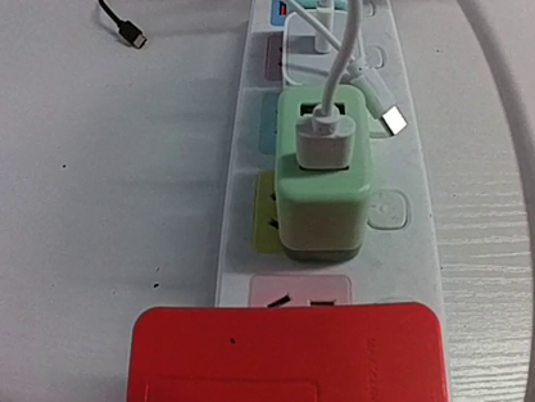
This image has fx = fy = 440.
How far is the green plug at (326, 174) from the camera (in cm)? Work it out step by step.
Physical size ≈ 2.7 cm
Opposite edges: (275, 174), (371, 174)
Size in pixels = 371 − 275 = 96 px
Depth = focal length × physical size ÷ size in pixels = 440 × 2.7 ÷ 96 = 12.4 cm
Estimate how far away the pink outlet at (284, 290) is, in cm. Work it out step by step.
Physical size ≈ 3.3 cm
Opposite edges: (250, 290), (349, 290)
Size in pixels = 349 − 250 = 99 px
Depth = focal length × physical size ÷ size in pixels = 440 × 3.3 ÷ 99 = 14.7 cm
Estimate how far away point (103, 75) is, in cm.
24.7
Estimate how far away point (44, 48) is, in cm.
26.8
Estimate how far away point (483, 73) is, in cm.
23.4
